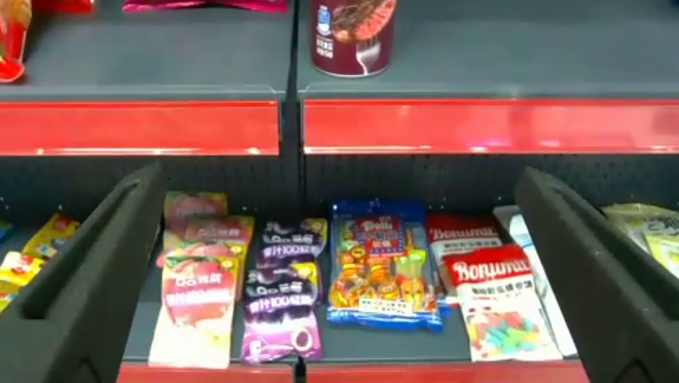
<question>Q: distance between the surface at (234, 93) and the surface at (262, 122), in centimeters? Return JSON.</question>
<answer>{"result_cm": 2.9}</answer>
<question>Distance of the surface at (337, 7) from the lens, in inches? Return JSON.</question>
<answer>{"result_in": 12.9}</answer>
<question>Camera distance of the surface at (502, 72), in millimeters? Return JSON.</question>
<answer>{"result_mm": 355}</answer>
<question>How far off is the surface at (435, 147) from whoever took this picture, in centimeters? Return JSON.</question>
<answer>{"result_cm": 34.2}</answer>
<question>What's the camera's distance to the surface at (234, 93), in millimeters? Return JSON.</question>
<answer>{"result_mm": 326}</answer>
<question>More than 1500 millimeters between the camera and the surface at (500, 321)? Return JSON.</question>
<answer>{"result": false}</answer>
